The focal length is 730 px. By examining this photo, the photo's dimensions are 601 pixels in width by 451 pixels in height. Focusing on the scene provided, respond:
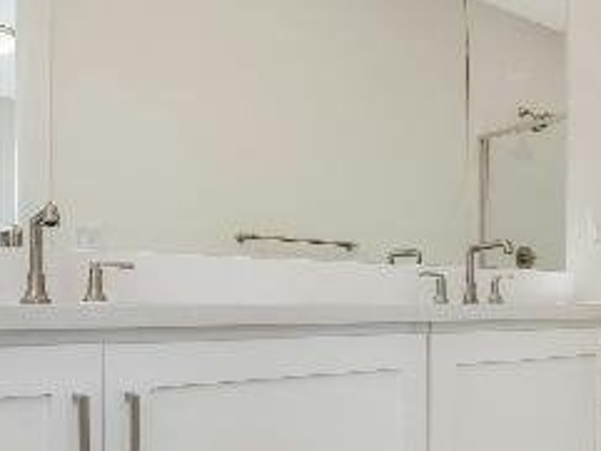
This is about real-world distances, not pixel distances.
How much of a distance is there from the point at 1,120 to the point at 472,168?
113 cm

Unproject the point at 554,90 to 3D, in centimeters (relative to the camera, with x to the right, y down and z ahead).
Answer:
(75, -39, 214)

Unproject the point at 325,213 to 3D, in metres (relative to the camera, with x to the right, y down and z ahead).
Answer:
(0.06, -0.02, 1.67)

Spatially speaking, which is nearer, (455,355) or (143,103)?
(455,355)

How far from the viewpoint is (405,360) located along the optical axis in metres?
1.11

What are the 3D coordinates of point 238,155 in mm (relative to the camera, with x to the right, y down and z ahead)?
(-120, -137, 1582)

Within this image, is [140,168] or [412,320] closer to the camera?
[412,320]

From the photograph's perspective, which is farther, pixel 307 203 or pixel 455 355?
pixel 307 203

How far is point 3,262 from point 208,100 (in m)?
0.52

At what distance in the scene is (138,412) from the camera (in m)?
0.87

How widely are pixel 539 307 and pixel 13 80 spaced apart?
1.00 metres

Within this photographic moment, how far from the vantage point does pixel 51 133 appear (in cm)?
138

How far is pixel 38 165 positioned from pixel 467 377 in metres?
0.82

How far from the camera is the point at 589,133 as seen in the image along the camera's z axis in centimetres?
223

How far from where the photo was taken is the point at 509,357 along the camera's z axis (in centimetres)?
124

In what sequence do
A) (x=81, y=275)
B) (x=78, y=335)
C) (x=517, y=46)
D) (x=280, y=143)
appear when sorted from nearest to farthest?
(x=78, y=335), (x=81, y=275), (x=280, y=143), (x=517, y=46)

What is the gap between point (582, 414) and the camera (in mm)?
1335

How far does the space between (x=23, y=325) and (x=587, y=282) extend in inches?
69.7

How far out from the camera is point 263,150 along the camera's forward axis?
162cm

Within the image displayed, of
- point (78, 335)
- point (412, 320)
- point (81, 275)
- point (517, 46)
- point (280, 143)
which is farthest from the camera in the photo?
point (517, 46)

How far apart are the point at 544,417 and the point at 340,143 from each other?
0.79 metres

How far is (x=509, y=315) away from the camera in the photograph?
1.24m

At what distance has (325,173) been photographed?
1699mm
